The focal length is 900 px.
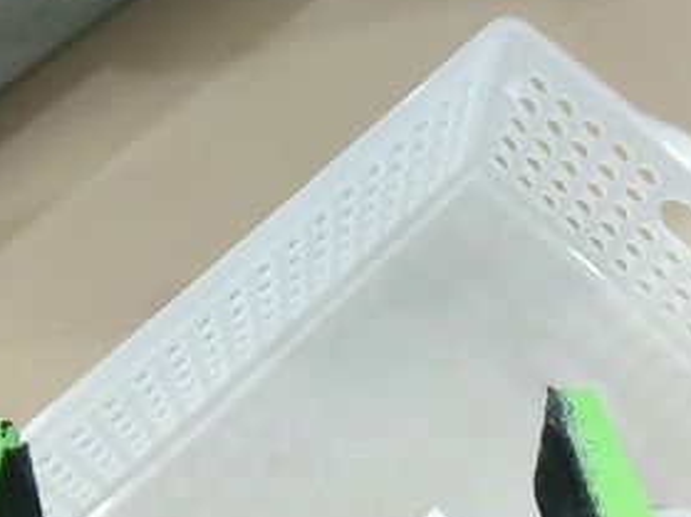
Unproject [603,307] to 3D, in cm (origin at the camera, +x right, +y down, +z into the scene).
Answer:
(9.9, 1.9, 33.5)

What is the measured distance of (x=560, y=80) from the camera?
29.1 cm

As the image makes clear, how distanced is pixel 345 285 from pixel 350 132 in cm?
6.6

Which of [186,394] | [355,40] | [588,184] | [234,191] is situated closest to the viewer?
[186,394]

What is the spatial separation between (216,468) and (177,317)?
0.08 m

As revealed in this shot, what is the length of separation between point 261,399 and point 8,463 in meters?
0.18

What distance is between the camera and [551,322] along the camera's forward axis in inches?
13.03

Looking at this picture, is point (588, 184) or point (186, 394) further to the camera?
point (588, 184)

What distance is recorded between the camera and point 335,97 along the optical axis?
14.28 inches

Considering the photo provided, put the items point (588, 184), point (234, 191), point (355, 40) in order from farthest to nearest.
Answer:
point (355, 40), point (234, 191), point (588, 184)

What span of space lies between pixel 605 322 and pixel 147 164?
18.7 centimetres

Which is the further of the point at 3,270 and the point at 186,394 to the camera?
the point at 3,270

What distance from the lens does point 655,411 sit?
12.61 inches

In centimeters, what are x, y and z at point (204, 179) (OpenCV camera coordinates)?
(-5.4, -3.1, 34.4)

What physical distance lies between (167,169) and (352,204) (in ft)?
0.30

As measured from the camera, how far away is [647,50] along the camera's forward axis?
1.267 feet

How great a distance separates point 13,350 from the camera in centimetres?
31.1

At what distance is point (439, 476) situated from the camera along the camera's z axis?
0.31m

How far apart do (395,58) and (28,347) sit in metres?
0.19

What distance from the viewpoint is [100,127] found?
350 millimetres

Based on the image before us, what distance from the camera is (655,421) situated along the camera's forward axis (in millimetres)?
319

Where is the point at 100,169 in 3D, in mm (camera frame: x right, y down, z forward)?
(-96, -35, 343)

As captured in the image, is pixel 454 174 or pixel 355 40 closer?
pixel 454 174
